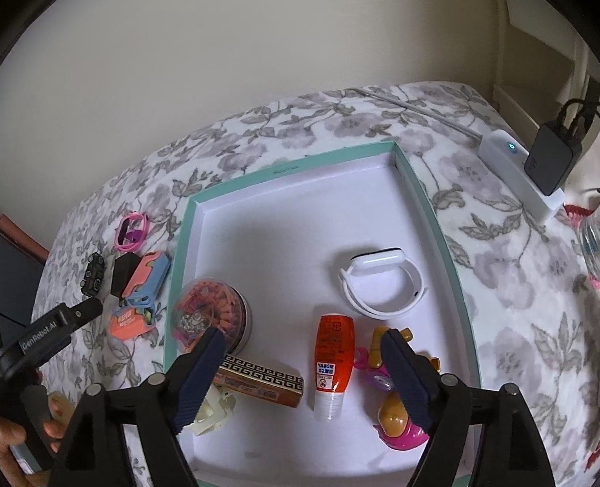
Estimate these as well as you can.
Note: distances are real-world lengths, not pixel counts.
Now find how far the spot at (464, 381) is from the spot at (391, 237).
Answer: ~13.1 cm
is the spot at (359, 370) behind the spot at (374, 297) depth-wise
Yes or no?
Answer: No
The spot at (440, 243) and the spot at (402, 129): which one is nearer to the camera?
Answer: The spot at (440, 243)
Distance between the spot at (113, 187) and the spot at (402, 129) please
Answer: ~63.6 cm
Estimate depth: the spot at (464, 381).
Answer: ~11.7 cm
